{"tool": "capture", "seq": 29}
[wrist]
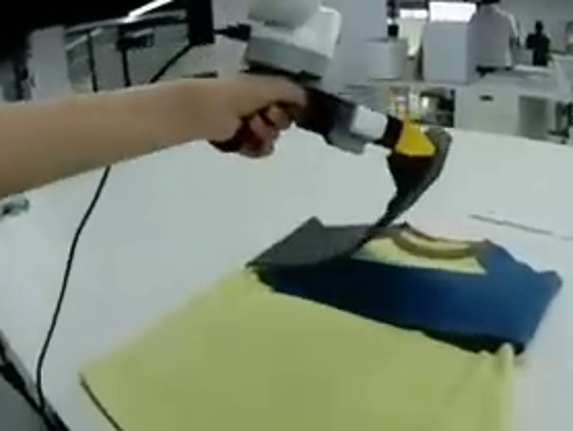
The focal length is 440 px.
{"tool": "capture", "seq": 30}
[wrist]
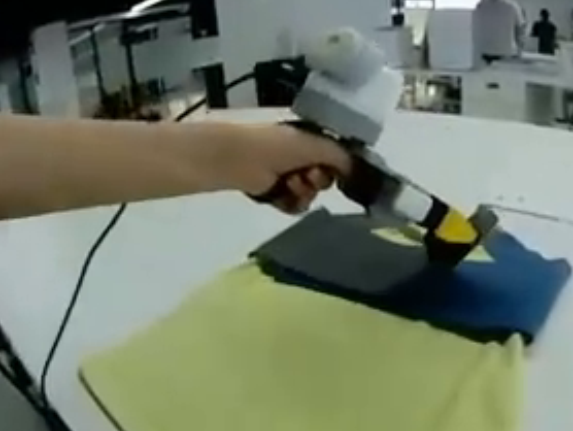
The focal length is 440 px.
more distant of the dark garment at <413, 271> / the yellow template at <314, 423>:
The dark garment.
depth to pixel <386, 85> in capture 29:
265.2 centimetres.
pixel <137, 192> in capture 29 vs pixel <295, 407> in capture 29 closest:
Pixel <295, 407> in capture 29.
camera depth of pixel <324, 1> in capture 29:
292.5 centimetres.
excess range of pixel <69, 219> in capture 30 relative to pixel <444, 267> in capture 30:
39.3 centimetres.
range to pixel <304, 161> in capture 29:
98.2 centimetres.
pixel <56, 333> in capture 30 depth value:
45.4 centimetres.
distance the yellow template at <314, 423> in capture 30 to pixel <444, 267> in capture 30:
23.8 centimetres.
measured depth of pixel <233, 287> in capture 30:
47.4 centimetres.
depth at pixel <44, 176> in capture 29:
27.3 centimetres.
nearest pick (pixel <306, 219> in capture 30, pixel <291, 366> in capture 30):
Pixel <291, 366> in capture 30.
